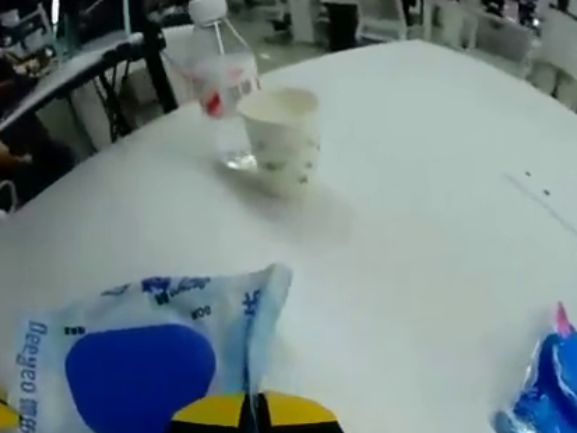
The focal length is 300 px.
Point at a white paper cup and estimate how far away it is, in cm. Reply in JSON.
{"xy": [281, 127], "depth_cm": 19.6}
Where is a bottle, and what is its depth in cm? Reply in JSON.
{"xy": [222, 60], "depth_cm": 21.2}
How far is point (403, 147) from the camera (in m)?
0.28
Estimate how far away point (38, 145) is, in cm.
118.6
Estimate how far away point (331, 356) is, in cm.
16.8
